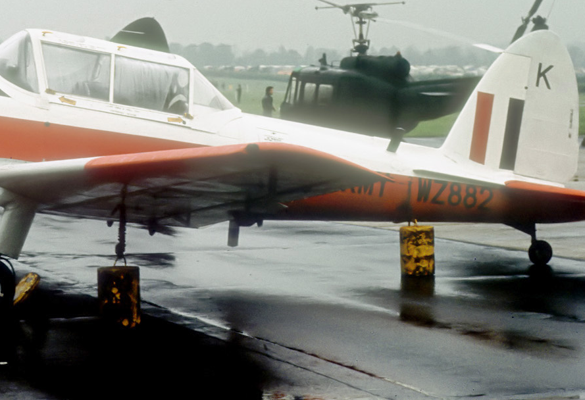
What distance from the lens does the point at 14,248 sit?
7.69m

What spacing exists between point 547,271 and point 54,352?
6.21 metres

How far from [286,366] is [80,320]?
207 cm

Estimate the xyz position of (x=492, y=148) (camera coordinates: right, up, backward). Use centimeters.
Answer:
(226, 59, -1098)

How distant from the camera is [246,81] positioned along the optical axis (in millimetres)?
45253

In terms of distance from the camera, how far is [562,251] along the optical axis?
12464mm

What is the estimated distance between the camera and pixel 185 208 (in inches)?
304

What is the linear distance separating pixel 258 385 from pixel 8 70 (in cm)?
424

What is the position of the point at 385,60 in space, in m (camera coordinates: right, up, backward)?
(2.30, 3.46, -23.55)

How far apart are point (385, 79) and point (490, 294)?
48.1 ft

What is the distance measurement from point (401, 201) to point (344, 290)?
4.29ft

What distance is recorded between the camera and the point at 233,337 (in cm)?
719

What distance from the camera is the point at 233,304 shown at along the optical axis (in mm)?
8507

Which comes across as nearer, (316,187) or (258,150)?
(258,150)

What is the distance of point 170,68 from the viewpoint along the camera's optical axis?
9004 mm

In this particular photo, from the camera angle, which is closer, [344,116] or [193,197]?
[193,197]

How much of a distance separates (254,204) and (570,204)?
172 inches

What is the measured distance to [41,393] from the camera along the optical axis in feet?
17.9

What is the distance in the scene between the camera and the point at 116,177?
263 inches

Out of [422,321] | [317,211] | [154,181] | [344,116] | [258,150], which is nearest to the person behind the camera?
[258,150]

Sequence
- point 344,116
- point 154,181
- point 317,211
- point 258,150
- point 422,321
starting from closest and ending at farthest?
point 258,150 → point 154,181 → point 422,321 → point 317,211 → point 344,116

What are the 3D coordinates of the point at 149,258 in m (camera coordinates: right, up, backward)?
(-1.69, -0.69, -11.12)

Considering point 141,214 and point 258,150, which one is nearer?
point 258,150
